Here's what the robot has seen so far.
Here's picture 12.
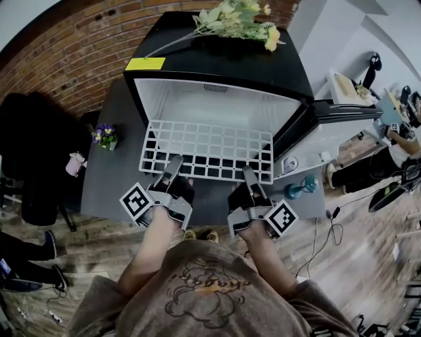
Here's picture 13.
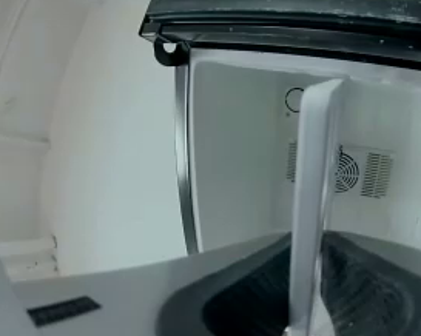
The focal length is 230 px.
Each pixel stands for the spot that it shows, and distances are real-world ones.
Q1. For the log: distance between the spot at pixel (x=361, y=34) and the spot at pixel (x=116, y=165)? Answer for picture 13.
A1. 1272 mm

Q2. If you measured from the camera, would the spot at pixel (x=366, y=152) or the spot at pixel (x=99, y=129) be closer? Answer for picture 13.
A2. the spot at pixel (x=366, y=152)

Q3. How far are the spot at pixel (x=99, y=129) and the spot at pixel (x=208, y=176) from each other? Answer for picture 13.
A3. 1207 mm

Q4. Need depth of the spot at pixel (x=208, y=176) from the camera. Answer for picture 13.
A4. 298 mm

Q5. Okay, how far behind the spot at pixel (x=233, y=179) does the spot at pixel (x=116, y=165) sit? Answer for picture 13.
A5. 906 mm

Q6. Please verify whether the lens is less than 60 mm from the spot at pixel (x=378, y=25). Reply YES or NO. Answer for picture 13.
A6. NO

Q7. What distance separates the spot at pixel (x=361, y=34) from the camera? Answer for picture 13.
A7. 100 mm

